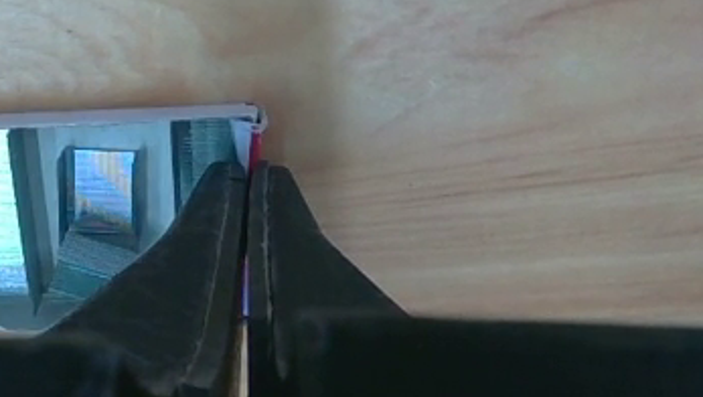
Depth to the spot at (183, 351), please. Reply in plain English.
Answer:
The spot at (183, 351) has a depth from the camera of 7.4 cm.
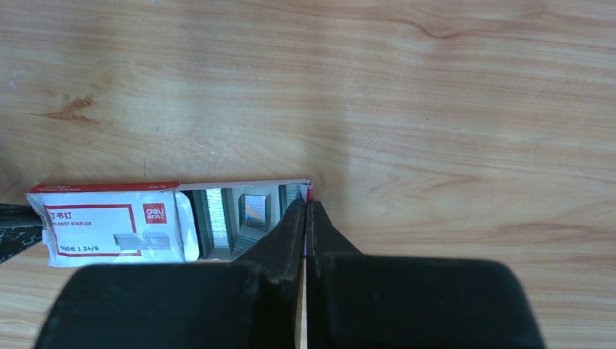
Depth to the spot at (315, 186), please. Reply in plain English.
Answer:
The spot at (315, 186) has a depth from the camera of 14.9 cm.
